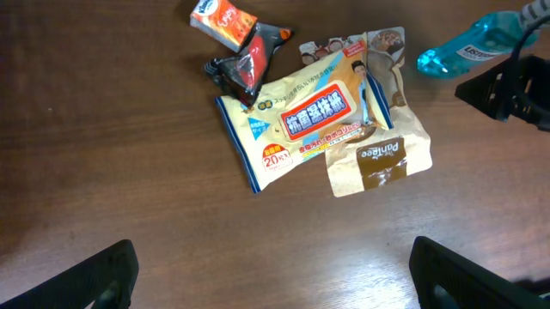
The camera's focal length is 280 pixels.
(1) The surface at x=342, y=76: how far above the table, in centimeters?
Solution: 6.7cm
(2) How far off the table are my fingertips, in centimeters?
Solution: 28.8cm
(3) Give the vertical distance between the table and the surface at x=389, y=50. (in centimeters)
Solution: 3.3cm
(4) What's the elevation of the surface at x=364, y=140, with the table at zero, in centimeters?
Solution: 3.2cm
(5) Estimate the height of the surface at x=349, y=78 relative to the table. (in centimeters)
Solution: 7.0cm
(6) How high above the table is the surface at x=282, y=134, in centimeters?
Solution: 3.5cm
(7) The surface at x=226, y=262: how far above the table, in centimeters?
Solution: 0.0cm
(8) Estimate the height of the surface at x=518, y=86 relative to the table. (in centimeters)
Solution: 16.3cm
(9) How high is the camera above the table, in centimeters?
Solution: 38.3cm
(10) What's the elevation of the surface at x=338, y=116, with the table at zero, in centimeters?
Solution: 6.6cm
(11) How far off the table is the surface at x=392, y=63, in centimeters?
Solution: 3.3cm
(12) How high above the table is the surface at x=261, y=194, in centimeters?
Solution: 0.0cm
